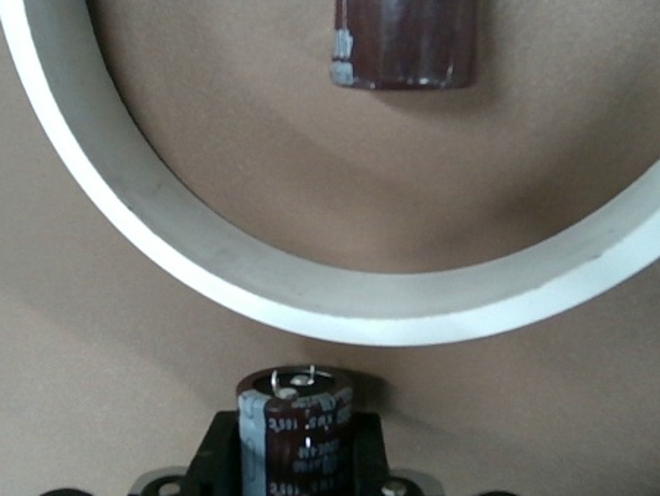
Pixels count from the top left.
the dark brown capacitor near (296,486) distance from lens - 14 cm
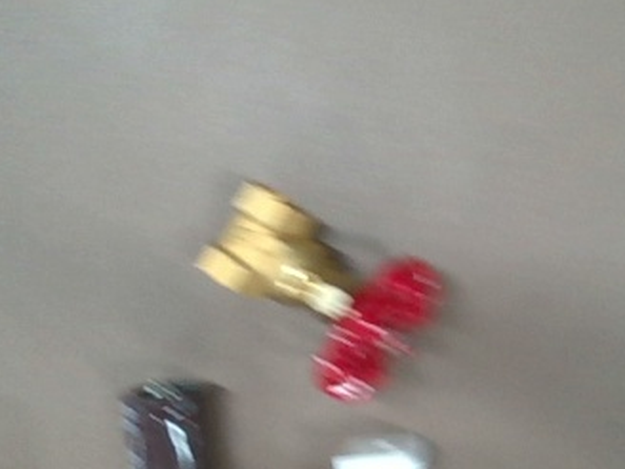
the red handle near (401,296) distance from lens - 22 cm
